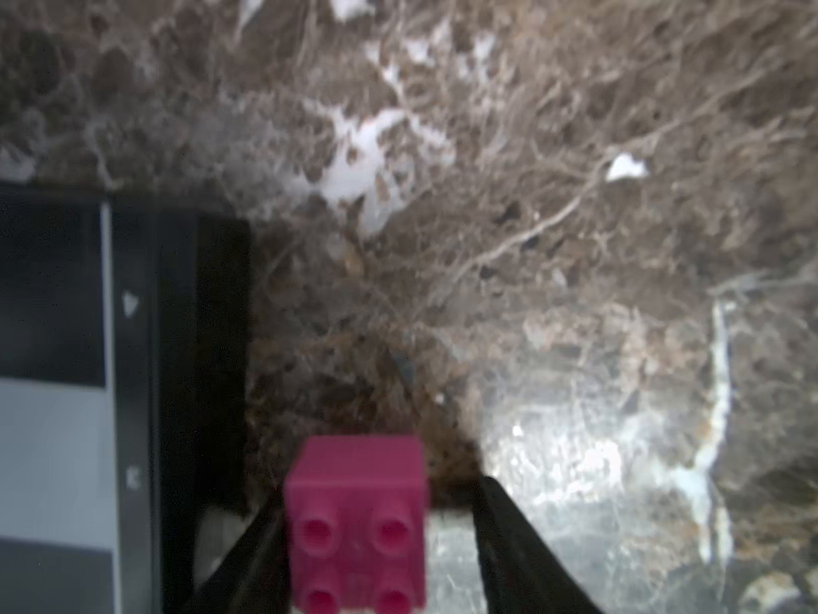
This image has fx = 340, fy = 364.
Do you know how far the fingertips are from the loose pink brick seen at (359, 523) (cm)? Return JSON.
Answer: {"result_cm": 1.8}
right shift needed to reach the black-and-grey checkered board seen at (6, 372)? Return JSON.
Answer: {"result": false}
